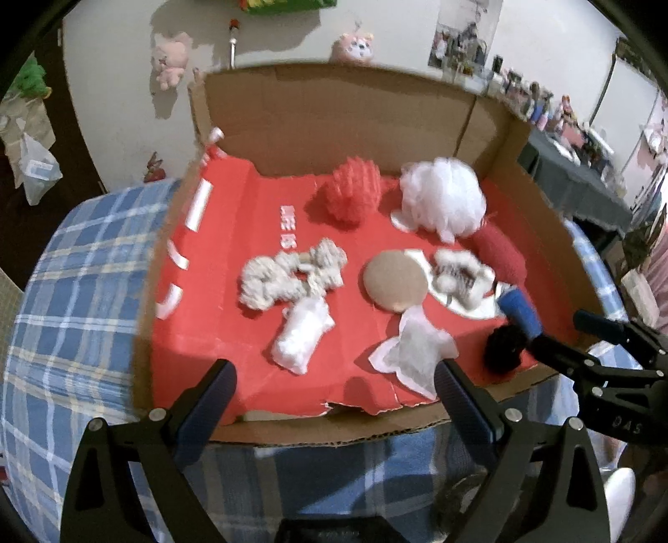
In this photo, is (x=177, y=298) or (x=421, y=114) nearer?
(x=177, y=298)

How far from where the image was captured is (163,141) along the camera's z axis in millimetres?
900

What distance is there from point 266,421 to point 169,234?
0.135 metres

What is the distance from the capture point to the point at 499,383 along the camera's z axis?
0.156m

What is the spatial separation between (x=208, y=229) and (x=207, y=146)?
84mm

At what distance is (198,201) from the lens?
187 millimetres

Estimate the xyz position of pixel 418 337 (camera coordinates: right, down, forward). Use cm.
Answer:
(5.8, 3.3, 16.9)

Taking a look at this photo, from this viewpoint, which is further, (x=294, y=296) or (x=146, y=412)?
(x=294, y=296)

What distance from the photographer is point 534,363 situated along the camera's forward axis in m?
0.176

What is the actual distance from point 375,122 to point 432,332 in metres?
0.214

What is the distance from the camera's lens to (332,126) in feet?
0.741

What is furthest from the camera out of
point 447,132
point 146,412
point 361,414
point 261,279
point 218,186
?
point 447,132

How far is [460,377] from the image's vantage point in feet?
0.291

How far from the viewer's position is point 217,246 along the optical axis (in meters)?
0.184

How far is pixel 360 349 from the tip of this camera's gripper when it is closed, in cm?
4.9

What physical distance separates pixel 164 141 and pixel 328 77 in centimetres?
123.1

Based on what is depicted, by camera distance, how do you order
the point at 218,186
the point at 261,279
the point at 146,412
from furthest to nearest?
the point at 218,186, the point at 261,279, the point at 146,412

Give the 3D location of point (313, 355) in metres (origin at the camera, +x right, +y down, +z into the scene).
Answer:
(-0.014, 0.044, 0.171)

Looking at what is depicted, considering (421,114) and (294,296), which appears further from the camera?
(421,114)

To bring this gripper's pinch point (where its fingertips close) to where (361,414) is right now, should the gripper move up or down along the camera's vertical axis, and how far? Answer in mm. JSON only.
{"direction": "down", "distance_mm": 40}

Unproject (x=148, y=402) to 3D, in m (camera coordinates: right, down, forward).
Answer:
(-0.091, 0.055, 0.093)

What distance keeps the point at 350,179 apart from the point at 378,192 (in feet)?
0.093

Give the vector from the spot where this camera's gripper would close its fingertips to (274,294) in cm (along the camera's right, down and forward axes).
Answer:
(-3.9, -3.2, 3.2)

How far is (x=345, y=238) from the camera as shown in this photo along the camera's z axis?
22.9 cm

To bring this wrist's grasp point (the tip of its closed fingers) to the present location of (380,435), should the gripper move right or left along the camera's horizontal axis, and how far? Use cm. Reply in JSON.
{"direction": "right", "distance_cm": 2.4}

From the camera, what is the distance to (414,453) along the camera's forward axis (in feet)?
0.447

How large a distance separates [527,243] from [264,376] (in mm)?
304
